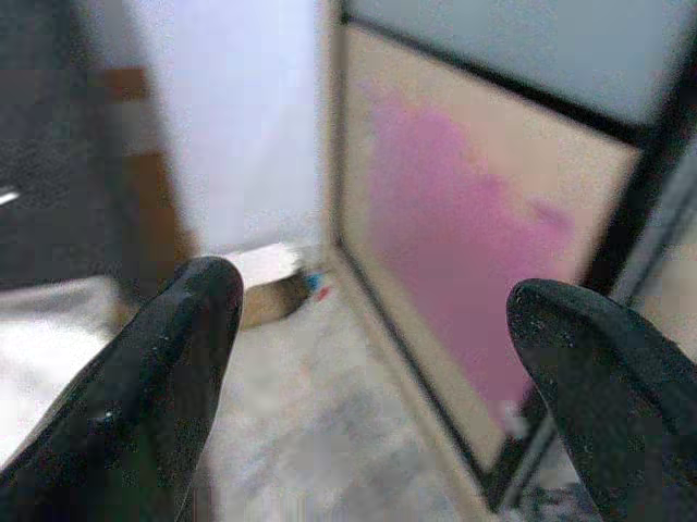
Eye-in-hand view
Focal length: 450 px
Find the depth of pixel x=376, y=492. 33.7 inches
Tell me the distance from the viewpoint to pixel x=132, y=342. 2.6 inches
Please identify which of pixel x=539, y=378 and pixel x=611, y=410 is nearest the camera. pixel x=611, y=410
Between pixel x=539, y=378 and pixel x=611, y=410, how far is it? 1.0 inches
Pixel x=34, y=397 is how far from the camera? 15.9 inches
